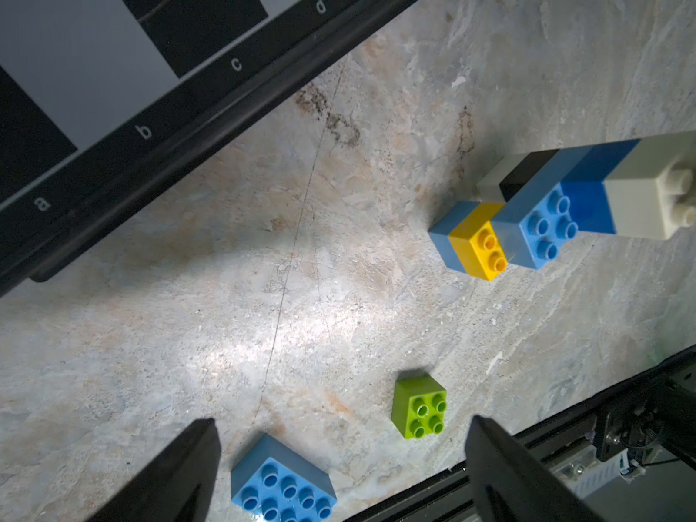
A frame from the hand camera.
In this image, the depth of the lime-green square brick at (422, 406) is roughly 8 inches.
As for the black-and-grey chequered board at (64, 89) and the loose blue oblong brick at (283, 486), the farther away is the loose blue oblong brick.
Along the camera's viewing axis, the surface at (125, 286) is 6 inches out.
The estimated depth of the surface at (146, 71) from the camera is 4 inches.
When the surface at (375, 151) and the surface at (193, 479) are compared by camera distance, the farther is the surface at (375, 151).
